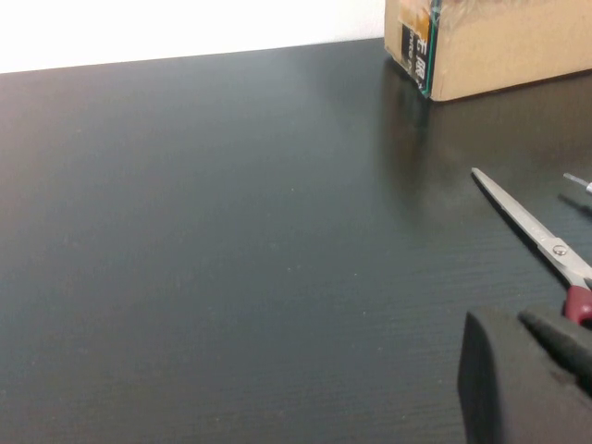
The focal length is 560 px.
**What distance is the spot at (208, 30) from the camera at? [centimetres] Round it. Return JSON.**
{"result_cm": 56}

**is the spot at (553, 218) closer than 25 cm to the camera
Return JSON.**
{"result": false}

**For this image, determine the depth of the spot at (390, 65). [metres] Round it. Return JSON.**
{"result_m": 0.53}

